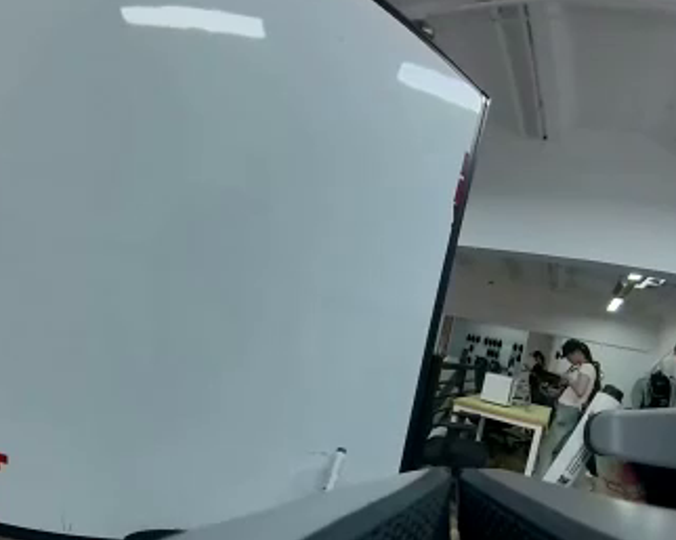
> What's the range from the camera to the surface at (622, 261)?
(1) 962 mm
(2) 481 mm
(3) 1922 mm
(3)
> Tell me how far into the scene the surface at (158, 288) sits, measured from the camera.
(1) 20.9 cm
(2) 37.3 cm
(2)
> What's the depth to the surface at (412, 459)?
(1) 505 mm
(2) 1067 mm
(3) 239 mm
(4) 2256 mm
(1)
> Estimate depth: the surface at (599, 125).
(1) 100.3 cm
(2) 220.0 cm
(2)
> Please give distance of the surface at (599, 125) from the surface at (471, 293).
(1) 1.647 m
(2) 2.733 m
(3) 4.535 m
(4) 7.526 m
(2)
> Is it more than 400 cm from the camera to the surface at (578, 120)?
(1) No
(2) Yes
(1)
